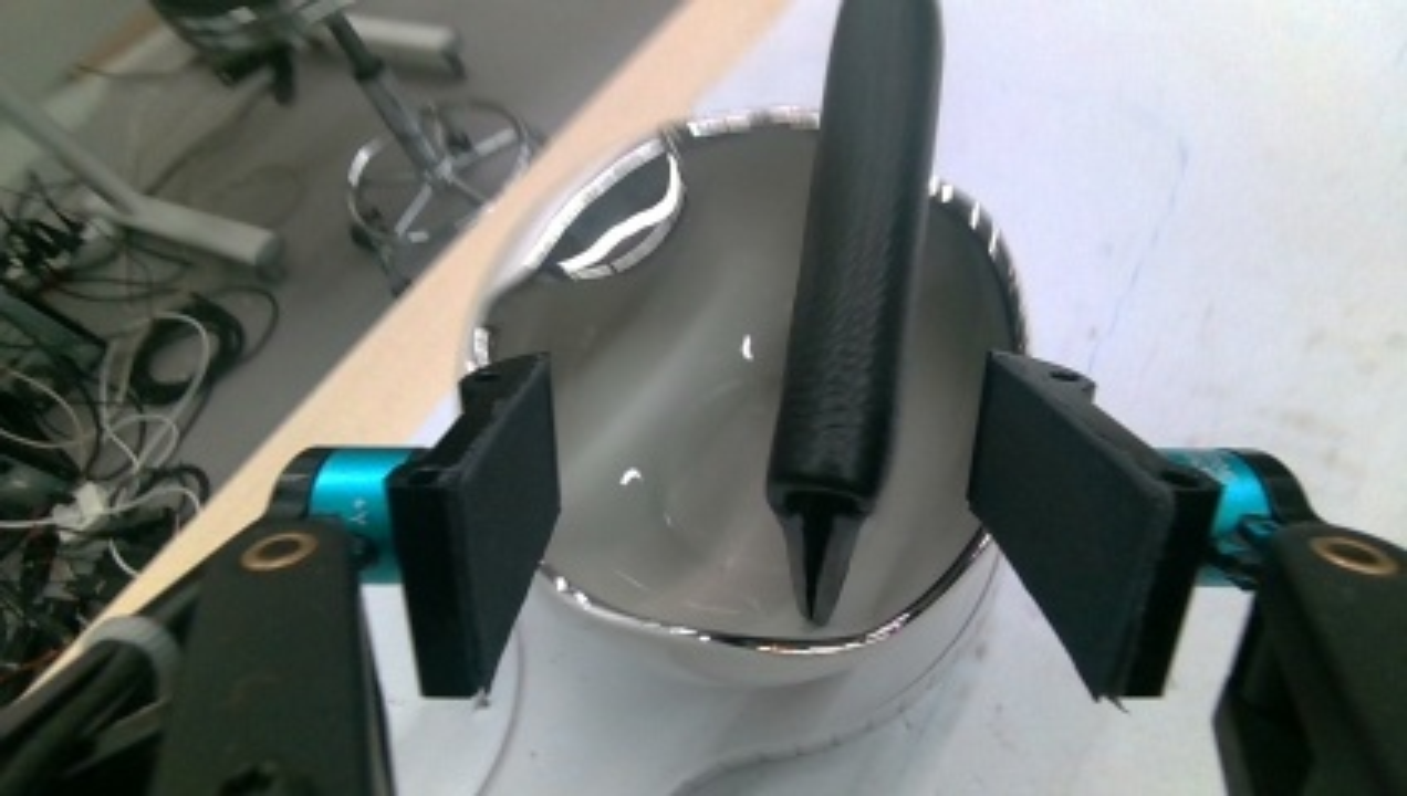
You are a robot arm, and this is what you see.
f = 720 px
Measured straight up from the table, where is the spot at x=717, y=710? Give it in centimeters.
1.5
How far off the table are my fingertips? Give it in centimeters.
12.2
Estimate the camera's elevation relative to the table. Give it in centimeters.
22.4
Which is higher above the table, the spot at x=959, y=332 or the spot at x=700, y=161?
spot at x=700, y=161
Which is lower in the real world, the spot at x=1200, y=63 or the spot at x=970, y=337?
spot at x=1200, y=63
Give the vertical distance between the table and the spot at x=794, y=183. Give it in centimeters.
9.1
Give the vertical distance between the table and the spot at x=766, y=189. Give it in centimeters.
9.1
